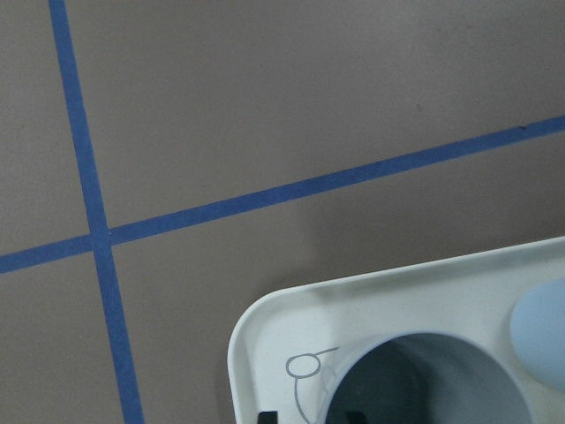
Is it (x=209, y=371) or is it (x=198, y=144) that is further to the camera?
(x=198, y=144)

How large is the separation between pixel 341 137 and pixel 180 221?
0.108 meters

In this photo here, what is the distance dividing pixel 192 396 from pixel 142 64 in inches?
7.71

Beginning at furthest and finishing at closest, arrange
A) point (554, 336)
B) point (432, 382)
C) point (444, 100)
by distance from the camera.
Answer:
point (444, 100), point (432, 382), point (554, 336)

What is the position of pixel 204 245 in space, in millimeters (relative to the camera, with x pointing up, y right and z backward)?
(-17, -45, -233)

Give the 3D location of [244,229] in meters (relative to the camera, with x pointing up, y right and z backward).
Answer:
(-0.009, -0.022, -0.236)

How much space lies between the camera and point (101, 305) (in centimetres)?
22.4

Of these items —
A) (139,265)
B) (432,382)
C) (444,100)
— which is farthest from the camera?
(444,100)

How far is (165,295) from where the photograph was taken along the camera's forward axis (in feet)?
0.742

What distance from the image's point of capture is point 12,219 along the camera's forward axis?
23.0cm

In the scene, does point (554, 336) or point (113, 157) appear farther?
point (113, 157)

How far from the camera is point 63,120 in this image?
244 millimetres

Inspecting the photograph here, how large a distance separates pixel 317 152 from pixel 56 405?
19.8cm

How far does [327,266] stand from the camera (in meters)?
0.234

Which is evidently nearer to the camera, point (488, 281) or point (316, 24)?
point (488, 281)

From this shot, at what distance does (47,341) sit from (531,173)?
296 mm

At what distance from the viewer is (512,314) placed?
0.226m

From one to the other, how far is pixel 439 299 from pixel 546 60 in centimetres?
17.7

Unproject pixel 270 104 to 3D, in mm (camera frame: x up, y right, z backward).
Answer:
(68, -8, -253)

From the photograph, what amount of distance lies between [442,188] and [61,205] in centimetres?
22.3

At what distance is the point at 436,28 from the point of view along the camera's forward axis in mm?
270

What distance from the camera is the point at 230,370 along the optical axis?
20.9 centimetres

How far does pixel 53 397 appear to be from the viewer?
21.3 cm
